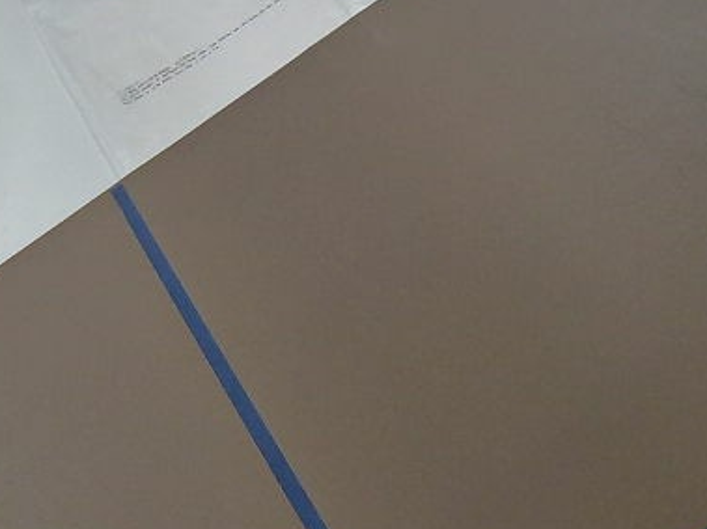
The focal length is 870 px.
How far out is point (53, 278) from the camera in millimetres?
577

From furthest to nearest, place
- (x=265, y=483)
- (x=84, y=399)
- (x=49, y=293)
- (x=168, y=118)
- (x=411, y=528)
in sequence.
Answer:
(x=168, y=118), (x=49, y=293), (x=84, y=399), (x=265, y=483), (x=411, y=528)

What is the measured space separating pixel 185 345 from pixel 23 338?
11.7cm

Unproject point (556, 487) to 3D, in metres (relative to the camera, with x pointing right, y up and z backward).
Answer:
(0.102, -0.112, -0.441)

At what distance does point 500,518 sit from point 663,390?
10.6 centimetres

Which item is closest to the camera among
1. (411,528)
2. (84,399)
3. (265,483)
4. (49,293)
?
(411,528)

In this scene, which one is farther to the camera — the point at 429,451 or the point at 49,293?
the point at 49,293

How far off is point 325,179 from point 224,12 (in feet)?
1.051

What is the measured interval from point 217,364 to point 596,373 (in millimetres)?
217

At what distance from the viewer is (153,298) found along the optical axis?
0.551 metres

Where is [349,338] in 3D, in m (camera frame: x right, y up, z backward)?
(-0.002, -0.043, -0.506)

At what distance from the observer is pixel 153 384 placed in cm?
52.4

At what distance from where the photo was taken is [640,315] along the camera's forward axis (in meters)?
0.469

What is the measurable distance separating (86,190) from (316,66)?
270mm

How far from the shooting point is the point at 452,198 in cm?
53.0

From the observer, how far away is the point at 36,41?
2.799ft

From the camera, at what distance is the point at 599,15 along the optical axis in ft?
1.845

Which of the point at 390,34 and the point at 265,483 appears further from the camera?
the point at 390,34

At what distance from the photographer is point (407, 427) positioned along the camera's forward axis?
18.66 inches

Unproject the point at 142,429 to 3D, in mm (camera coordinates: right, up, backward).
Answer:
(-125, -98, -513)

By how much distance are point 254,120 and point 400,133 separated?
0.345 ft

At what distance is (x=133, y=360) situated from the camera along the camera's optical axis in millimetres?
535

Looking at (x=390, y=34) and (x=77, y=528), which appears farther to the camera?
(x=390, y=34)
